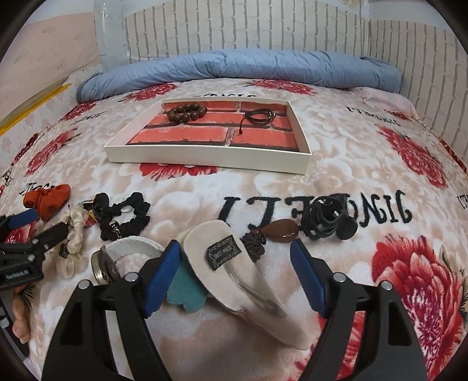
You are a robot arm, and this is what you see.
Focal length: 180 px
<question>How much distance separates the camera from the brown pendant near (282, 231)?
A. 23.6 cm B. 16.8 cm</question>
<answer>B</answer>
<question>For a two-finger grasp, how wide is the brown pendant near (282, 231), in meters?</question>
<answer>0.023 m</answer>
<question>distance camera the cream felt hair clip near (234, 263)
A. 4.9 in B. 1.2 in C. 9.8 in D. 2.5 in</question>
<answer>A</answer>
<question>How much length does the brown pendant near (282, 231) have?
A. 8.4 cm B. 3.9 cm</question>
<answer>B</answer>
